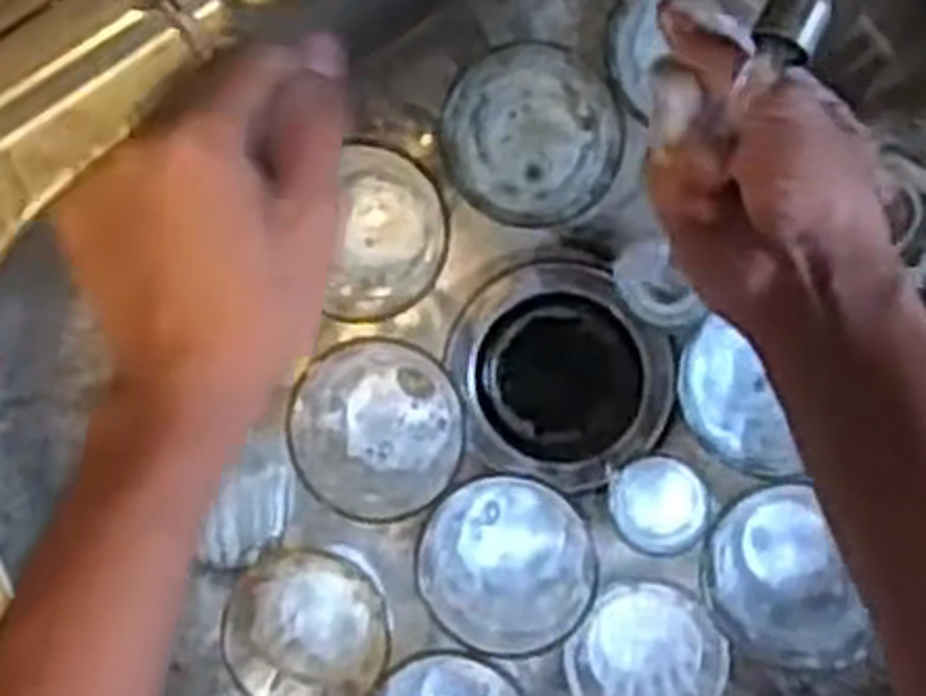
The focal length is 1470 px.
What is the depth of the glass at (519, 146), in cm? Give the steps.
Opposite edges: (438, 139), (623, 139)
Real span ≈ 8.5 cm
Span in the image = 623 − 438 = 185 px
Distance = focal length × real span ÷ span in the image = 1470 × 8.5 ÷ 185 = 67.5 cm
